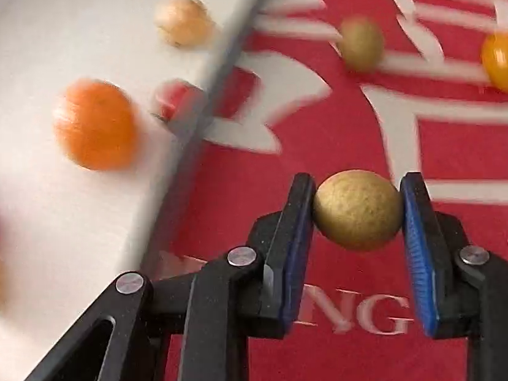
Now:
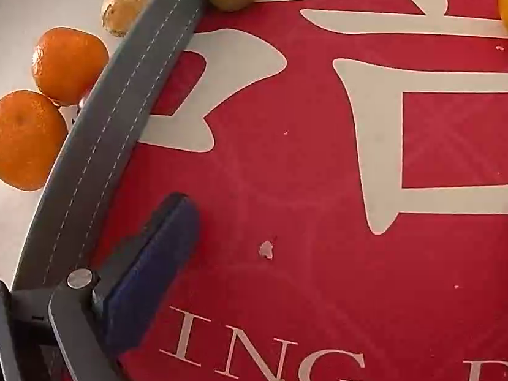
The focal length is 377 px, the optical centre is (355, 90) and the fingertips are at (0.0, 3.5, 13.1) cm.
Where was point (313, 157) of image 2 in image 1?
[356, 159]
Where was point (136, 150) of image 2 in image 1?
[205, 148]
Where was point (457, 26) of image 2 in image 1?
[450, 69]
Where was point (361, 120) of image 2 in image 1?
[388, 134]
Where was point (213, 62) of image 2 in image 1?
[264, 79]
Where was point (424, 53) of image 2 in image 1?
[428, 87]
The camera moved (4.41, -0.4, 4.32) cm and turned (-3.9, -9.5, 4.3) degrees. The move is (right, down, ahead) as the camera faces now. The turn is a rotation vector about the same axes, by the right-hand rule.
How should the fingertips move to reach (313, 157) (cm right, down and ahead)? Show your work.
Same point in image 1: (356, 159)
Lens distortion: small
Without the rotation = (356, 159) rotated by (3.9, 9.5, -4.3) degrees = (423, 131)
Disparity in x = 423 - 313 = 110 px
Pixels from centre = 423 - 355 = 68 px
Depth = (focal length * move right - pixels from centre * move ahead) / disparity = (377 * 4.41 - 68 * 4.32) / 110 = (1662.57 - 293.76) / 110 = 1368.81 / 110 = 12.4 cm
Right of the camera = (x - centre x) * depth / focal length = (313 - 355) * 12.4 / 377 = -1.4 cm
Down from the camera = (y - centre y) * depth / focal length = (157 - 90) * 12.4 / 377 = 2.2 cm
Offset = (right, down, depth) - fingertips = (-1.4, 2.2, 12.4) - (0.0, 3.5, 13.1) = (-1.4, -1.3, -0.7) cm
If I closed now, would that point be between the fingertips? maybe
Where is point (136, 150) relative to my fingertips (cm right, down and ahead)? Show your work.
Same point in image 1: (205, 148)
Lens distortion: too large to triangulate
Estimated depth ~ 12.3 cm
Right of the camera ~ -8.2 cm
Down from the camera ~ 2.3 cm
Offset = (right, down, depth) - fingertips = (-8.2, 2.3, 12.3) - (0.0, 3.5, 13.1) = (-8.2, -1.2, -0.8) cm
If I closed now, would that point be between the fingertips? no
